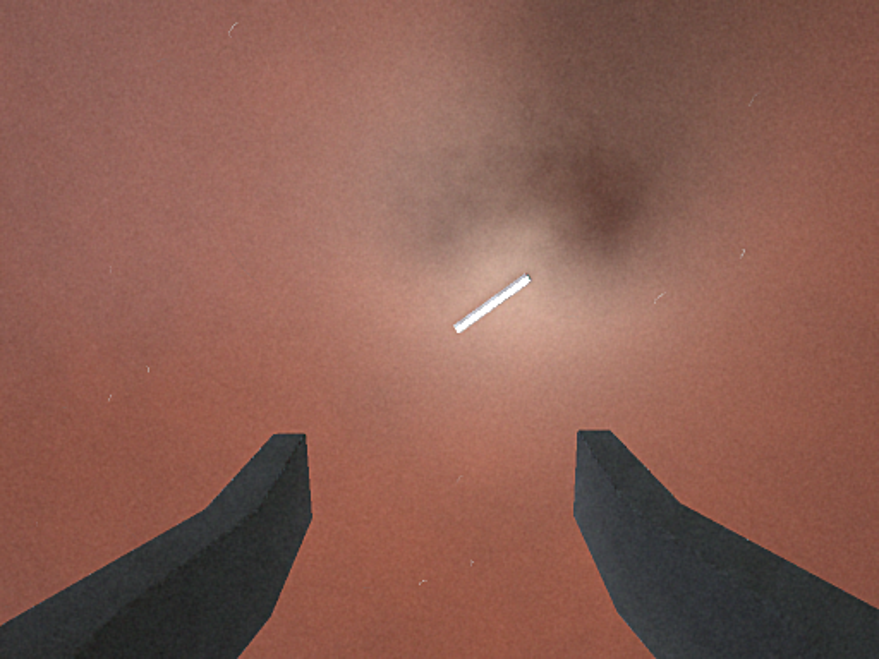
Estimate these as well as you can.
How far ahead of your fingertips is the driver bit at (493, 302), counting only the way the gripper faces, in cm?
11.2cm
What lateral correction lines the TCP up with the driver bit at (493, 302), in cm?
2.3cm right
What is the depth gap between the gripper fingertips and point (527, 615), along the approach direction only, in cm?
13.8cm
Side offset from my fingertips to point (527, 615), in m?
0.049m right
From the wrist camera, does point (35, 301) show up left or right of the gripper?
Left
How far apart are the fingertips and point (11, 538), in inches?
15.0in
